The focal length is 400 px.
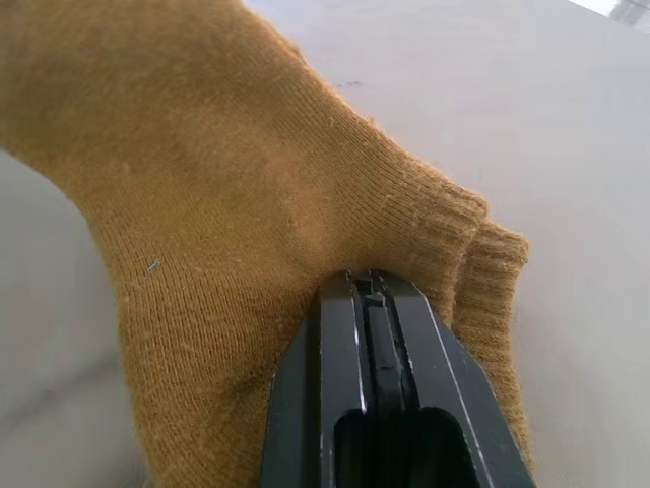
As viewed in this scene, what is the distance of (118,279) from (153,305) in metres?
0.011

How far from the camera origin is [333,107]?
0.096 metres

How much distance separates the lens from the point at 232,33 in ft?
0.297

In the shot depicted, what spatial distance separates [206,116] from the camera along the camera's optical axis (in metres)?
0.097

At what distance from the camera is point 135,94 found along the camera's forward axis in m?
0.094

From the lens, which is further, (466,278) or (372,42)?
(372,42)

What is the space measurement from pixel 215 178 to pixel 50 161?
39mm

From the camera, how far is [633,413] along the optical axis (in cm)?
9.1

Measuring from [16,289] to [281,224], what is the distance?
70 mm

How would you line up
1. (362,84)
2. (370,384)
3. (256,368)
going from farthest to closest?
(362,84) > (256,368) > (370,384)

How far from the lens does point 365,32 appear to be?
0.197 meters

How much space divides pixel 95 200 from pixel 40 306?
0.101 feet

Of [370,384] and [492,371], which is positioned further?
[492,371]

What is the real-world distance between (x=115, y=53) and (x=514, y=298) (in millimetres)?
113

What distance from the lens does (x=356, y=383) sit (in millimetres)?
60

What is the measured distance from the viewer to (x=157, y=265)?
0.086m

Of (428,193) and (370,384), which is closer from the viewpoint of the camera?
(370,384)

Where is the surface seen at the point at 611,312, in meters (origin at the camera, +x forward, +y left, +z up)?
(0.106, -0.078, -0.019)

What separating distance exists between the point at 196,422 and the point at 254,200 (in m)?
0.050

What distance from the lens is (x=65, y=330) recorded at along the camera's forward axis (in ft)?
0.308

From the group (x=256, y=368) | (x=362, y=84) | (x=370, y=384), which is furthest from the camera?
(x=362, y=84)

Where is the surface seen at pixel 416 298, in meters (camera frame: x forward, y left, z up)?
(0.079, -0.019, -0.011)

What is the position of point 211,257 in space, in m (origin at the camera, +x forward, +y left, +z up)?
(0.090, 0.024, -0.003)
